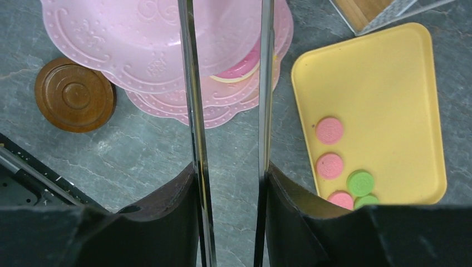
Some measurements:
The width of the yellow tray is 22.2 cm.
distance from the pink donut at (241, 70) to the yellow tray at (364, 79) is roughly 24.6 cm
Of the brown saucer and the pink donut at (241, 70), the camera is closer to the pink donut.
